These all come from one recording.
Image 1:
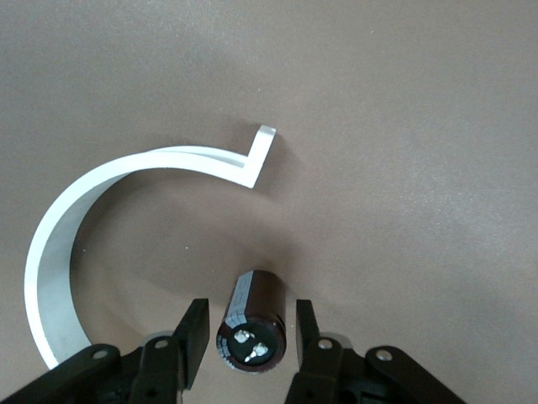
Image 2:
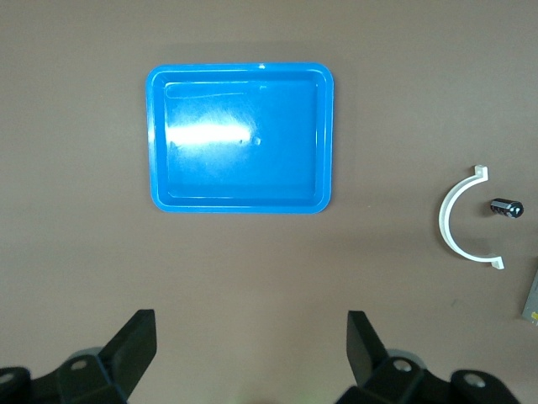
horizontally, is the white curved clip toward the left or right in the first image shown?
left
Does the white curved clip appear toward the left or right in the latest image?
right
